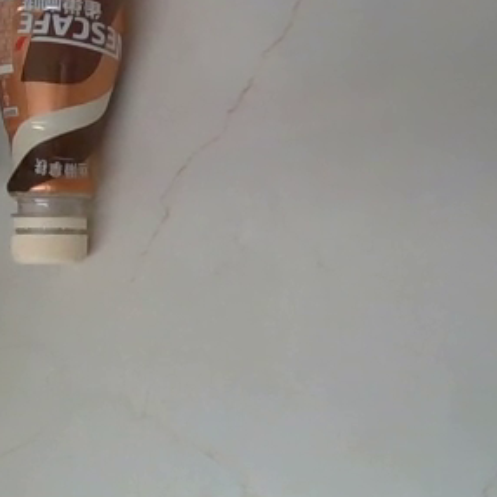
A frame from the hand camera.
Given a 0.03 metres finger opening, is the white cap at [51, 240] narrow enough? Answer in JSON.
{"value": true}
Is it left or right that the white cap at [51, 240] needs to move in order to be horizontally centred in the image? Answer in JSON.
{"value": "right"}
